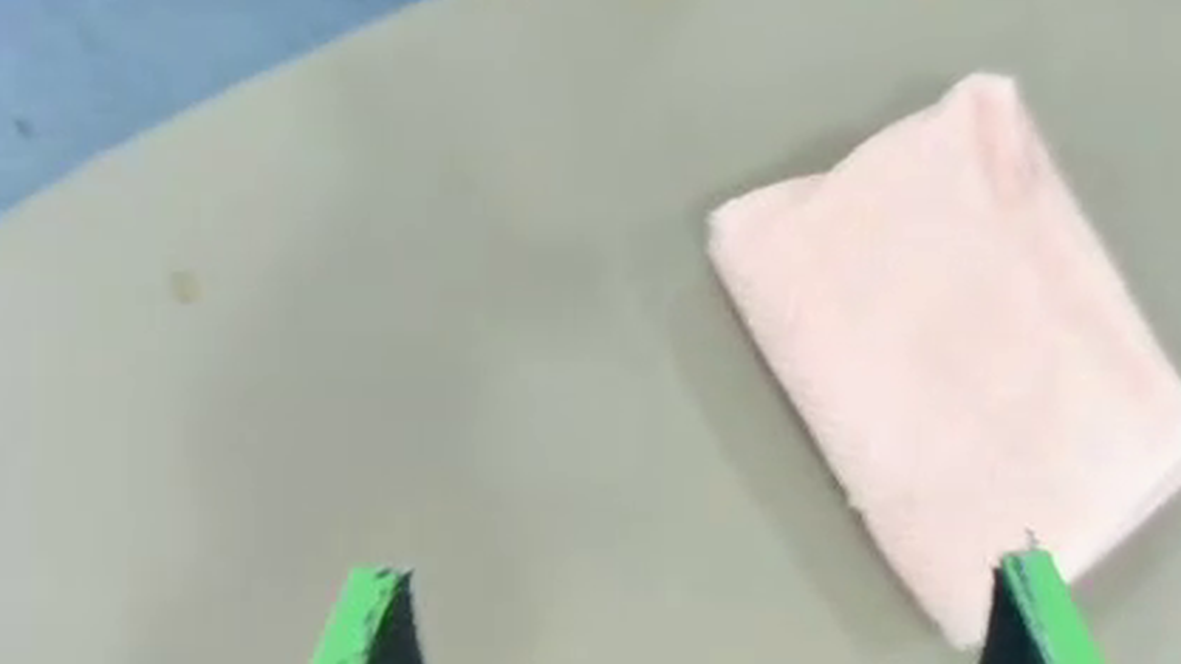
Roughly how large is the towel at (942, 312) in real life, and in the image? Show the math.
Real size ≈ 24.3 cm
Opposite edges: (851, 156), (1089, 564)
Size in the image = √((1089 - 851)² + (564 - 156)²) = 472 px
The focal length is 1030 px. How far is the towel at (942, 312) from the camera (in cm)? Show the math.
Distance from the camera = focal length × real size / size in the image = 1030 × 24.3 / 472 = 53.0 cm
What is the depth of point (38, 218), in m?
0.518
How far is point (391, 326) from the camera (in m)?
0.533
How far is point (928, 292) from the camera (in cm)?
51.3
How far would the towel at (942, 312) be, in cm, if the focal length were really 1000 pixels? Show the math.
Distance from the camera = focal length × real size / size in the image = 1000 × 24.3 / 472 = 51.5 cm
